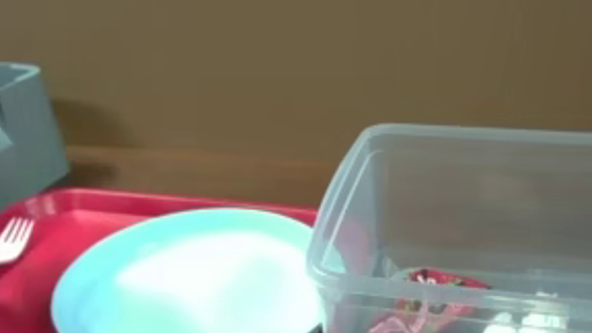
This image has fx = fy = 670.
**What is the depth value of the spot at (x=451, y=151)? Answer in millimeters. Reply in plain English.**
The distance from the camera to the spot at (x=451, y=151) is 417 millimeters.

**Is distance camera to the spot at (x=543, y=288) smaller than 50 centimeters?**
Yes.

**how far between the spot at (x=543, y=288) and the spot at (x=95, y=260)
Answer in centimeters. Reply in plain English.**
distance from the spot at (x=543, y=288) to the spot at (x=95, y=260) is roughly 30.4 centimeters

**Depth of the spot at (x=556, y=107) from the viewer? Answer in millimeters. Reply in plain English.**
The spot at (x=556, y=107) has a depth from the camera of 570 millimeters.

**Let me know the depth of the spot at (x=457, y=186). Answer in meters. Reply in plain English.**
Relative to the camera, the spot at (x=457, y=186) sits at a depth of 0.427 meters.

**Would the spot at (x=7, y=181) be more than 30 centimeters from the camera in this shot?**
Yes.

